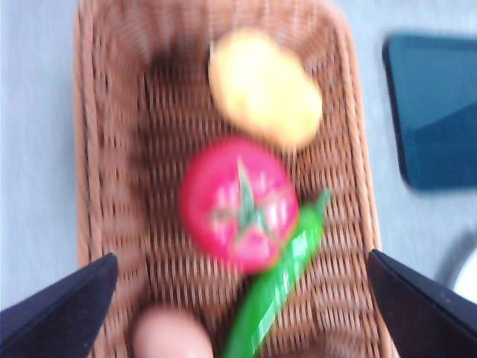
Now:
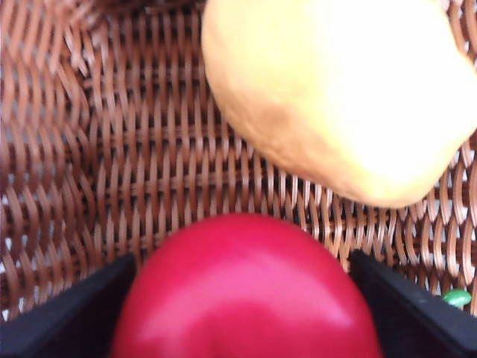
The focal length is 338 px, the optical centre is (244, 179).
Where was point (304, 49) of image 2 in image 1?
[252, 78]
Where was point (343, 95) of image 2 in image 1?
[267, 95]
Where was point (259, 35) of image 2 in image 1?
[235, 72]
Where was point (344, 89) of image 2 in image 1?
[267, 93]
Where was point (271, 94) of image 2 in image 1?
[240, 93]
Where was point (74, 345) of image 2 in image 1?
on the gripper
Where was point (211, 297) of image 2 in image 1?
[220, 156]
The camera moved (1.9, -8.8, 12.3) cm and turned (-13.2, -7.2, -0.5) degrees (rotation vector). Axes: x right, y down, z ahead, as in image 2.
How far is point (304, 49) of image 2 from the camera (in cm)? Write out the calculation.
Match in image 1: (252, 78)
Lens distortion: small
Without the rotation = (252, 78) rotated by (13.2, 7.2, 0.5) degrees = (300, -17)
Parallax in y = -17 - 49 = -66 px
Pixels from centre = -17 - 179 = -196 px
Depth = (focal length * move down - pixels from centre * move ahead) / parallax = (338 * (-8.8) - (-196) * 12.3) / (-66) = (-2974.4 - (-2410.8)) / (-66) = -563.6 / (-66) = 8.5 cm
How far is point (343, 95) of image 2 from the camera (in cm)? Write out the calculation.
Match in image 1: (267, 95)
Lens distortion: small
Without the rotation = (267, 95) rotated by (13.2, 7.2, 0.5) degrees = (316, 4)
Parallax in y = 4 - 95 = -91 px
Pixels from centre = 4 - 179 = -175 px
Depth = (focal length * move down - pixels from centre * move ahead) / parallax = (338 * (-8.8) - (-175) * 12.3) / (-91) = (-2974.4 - (-2152.5)) / (-91) = -821.9 / (-91) = 9.0 cm
